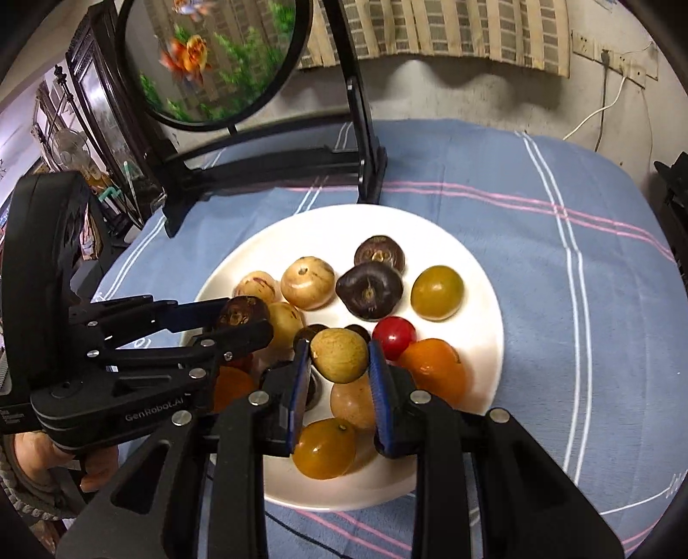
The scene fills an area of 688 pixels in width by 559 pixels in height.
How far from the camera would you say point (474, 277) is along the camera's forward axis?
0.178 metres

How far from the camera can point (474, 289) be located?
17.4cm

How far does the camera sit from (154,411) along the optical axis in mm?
70

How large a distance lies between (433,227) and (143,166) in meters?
0.446

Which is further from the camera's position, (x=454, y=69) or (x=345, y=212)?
(x=454, y=69)

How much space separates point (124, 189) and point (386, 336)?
1922 millimetres

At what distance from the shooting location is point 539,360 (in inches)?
5.78

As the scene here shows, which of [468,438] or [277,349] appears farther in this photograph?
[277,349]

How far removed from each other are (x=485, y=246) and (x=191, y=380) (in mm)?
239

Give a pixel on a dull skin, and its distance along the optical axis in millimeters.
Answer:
(339, 355), 103 millimeters

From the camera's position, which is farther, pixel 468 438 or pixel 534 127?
pixel 534 127

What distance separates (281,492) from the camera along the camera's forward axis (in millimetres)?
121

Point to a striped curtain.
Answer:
[430,30]

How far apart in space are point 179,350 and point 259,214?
0.865 ft

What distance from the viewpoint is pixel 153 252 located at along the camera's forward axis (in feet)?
1.192

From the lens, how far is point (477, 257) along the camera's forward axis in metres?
0.211

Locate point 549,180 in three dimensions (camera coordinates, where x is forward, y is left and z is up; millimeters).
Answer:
(232, -255, 122)

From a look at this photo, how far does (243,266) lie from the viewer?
253 mm

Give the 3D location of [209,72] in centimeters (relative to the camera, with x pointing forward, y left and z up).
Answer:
(21.4, 15.9, 25.1)
